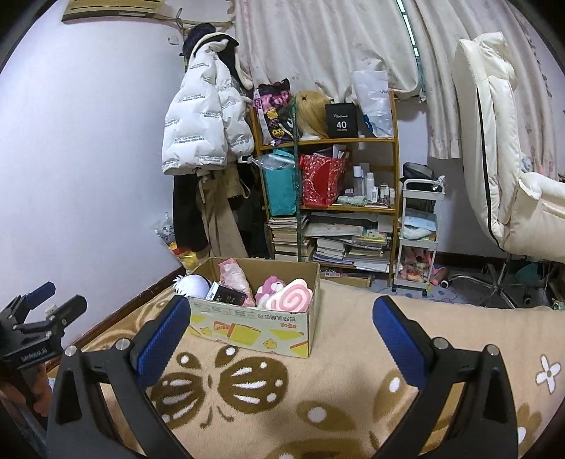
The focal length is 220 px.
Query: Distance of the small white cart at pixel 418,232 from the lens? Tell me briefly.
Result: That's 33.7 inches.
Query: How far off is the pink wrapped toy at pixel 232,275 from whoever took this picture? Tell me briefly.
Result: About 16.0 inches.
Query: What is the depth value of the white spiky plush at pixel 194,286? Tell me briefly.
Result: The white spiky plush at pixel 194,286 sits about 13.6 inches away.
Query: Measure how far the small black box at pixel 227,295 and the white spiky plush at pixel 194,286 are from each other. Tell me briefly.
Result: Estimated: 2.4 inches.
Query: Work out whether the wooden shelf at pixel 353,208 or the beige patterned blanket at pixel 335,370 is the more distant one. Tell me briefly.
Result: The wooden shelf sits farther back.
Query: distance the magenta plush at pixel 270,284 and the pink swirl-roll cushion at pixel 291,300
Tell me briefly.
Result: They're about 3.6 inches apart.
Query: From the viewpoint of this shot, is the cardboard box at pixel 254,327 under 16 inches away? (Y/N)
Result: Y
